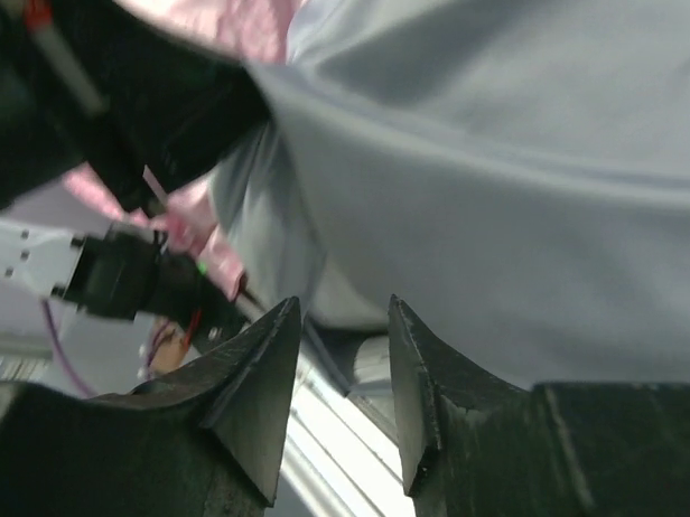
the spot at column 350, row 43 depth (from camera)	19.6 cm
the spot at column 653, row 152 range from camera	14.4 cm
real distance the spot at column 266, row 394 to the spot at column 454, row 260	11.4 cm
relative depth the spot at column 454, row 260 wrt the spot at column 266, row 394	8.9 cm
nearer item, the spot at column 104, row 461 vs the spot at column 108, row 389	The spot at column 104, row 461
